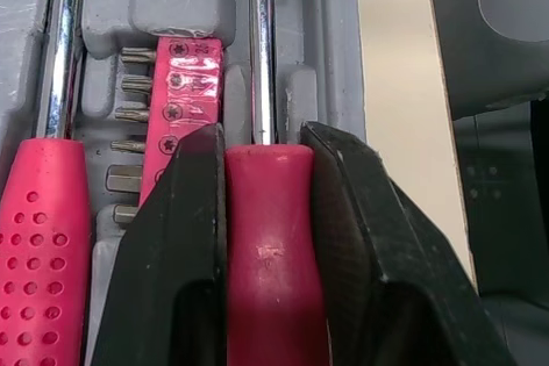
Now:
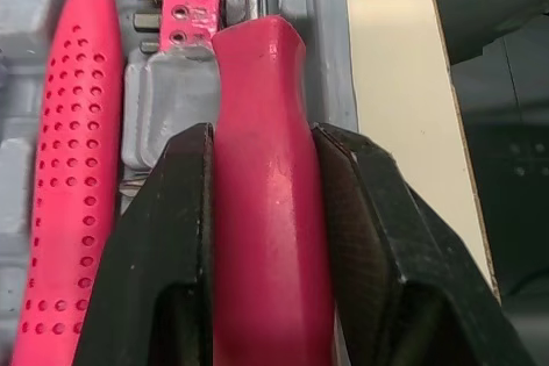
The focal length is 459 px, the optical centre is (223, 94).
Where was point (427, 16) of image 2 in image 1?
[445, 163]
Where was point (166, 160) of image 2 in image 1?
on the gripper
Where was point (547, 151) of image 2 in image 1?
[499, 174]
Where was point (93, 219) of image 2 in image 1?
out of view
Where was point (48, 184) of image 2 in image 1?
out of view
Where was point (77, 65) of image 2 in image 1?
[32, 251]
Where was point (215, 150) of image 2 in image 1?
on the gripper
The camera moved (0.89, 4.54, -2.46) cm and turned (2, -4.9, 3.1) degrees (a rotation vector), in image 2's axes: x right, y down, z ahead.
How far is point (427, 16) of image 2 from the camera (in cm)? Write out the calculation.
Same point in image 1: (445, 163)
Lens distortion: small
With the camera's turn undone = (445, 163) rotated by (-2, 4.9, -3.1) degrees = (501, 169)
Disparity in y = 169 - 16 = 153 px
Pixels from centre = 169 - 94 = 75 px
Depth = (focal length × move down - pixels from centre × move ahead) / disparity = (459 × 4.54 - 75 × (-2.46)) / 153 = (2083.86 - (-184.5)) / 153 = 2268.36 / 153 = 14.8 cm
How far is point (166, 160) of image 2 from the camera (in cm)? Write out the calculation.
Same point in image 1: it moves with the camera, so can't triangulate
Depth by eye ≈ 8.0 cm
